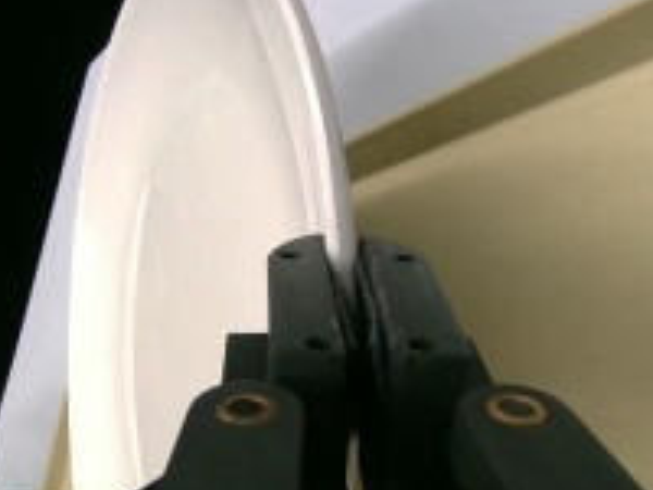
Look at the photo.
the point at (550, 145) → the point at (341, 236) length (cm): 9.4
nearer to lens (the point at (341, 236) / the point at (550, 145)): point at (341, 236)
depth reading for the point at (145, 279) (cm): 24.0
